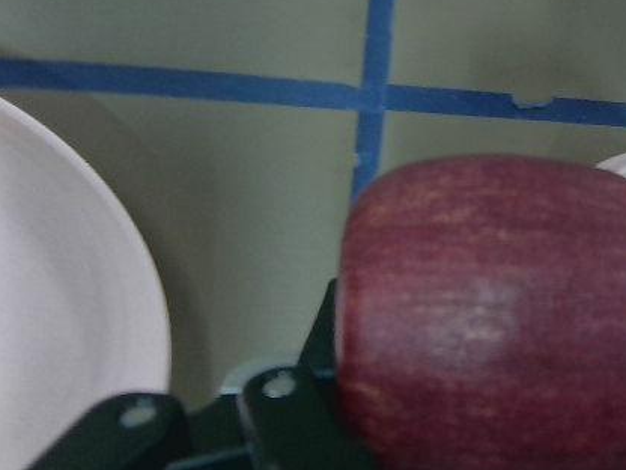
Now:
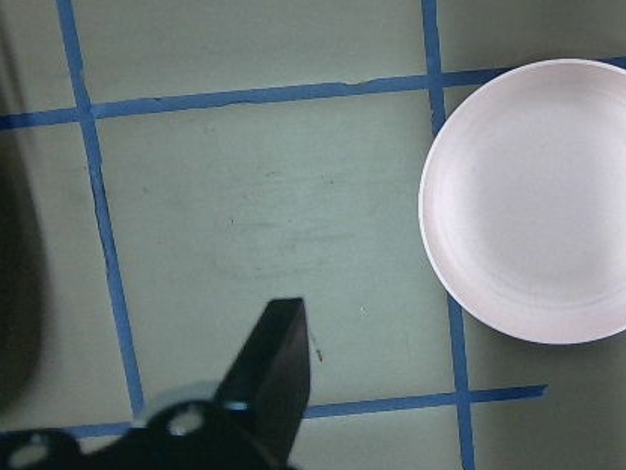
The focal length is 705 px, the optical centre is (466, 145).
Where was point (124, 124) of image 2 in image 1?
out of view
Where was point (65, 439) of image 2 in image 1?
on the gripper
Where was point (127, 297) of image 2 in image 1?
out of view
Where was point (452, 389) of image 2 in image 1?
out of view
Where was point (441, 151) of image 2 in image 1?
out of view
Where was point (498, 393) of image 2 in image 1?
out of view
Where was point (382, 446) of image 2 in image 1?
out of view
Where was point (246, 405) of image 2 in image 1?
on the gripper
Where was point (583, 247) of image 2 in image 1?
out of view
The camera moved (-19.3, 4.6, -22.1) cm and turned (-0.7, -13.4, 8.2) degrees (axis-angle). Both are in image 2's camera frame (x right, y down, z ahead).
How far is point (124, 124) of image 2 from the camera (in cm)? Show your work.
In image 1: out of view, so can't triangulate
Depth by eye ≈ 47.9 cm
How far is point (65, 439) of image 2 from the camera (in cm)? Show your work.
In image 1: it moves with the camera, so can't triangulate
Depth by eye ≈ 9.8 cm
